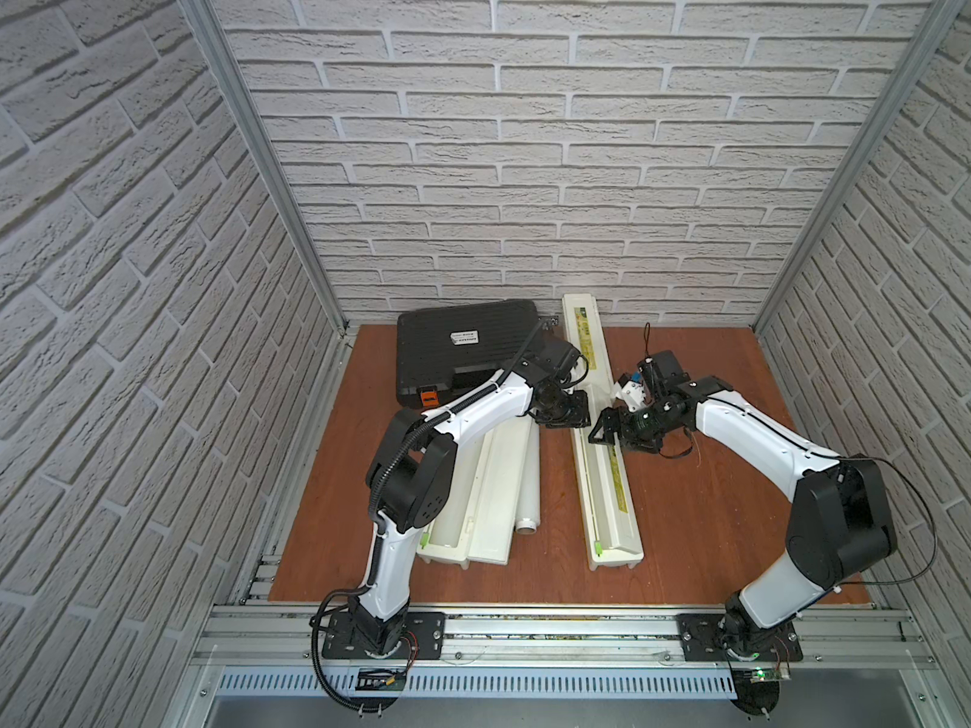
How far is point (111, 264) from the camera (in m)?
0.571
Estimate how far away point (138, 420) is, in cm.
61.6
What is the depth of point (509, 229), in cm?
104.8
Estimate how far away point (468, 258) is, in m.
1.110
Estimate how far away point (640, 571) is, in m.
0.827
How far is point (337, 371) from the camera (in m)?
1.157
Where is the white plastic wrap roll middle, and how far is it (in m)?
(529, 515), 0.848 m
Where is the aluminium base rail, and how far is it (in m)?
(491, 650), 0.744 m
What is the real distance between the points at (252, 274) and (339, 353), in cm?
35.6
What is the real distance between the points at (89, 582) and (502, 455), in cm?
62.1
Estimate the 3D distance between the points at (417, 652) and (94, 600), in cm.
44.6
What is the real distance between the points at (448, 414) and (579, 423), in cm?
34.1
